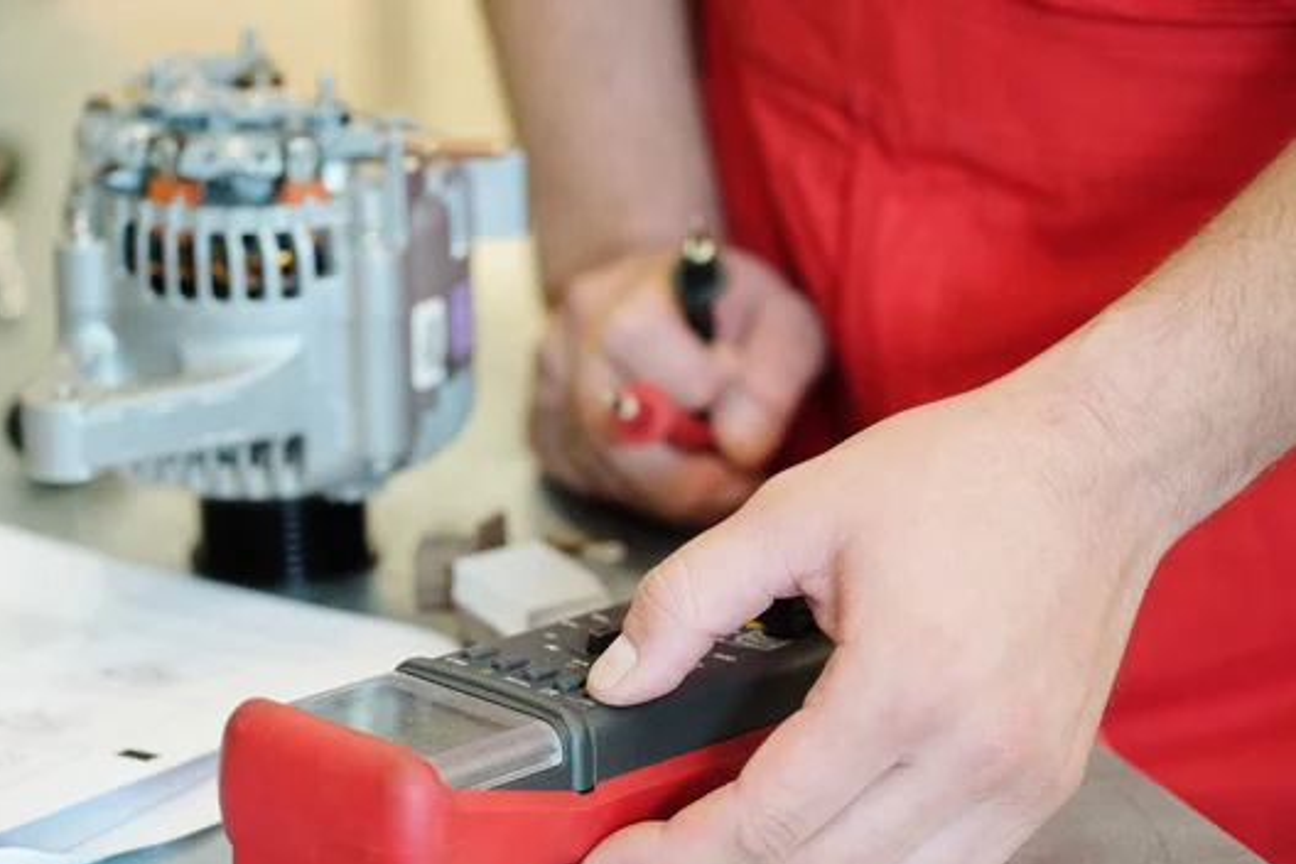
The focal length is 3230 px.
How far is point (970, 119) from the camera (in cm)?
110.3
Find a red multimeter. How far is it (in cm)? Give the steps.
Location: (487, 771)
Endpoints: (231, 845), (821, 668)
Apparent span = √((821 − 231)² + (845 − 668)²) = 616 px
Real span ≈ 15.1 cm
Distance = focal length × real span / apparent span = 3230 × 15.1 / 616 = 79.2 cm
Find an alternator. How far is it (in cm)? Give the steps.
Location: (261, 288)
Endpoints: (25, 430), (511, 150)
Apparent span = √((511 − 25)² + (430 − 150)²) = 561 px
Real span ≈ 17.3 cm
Distance = focal length × real span / apparent span = 3230 × 17.3 / 561 = 99.6 cm
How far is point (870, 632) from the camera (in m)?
0.79
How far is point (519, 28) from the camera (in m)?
1.28
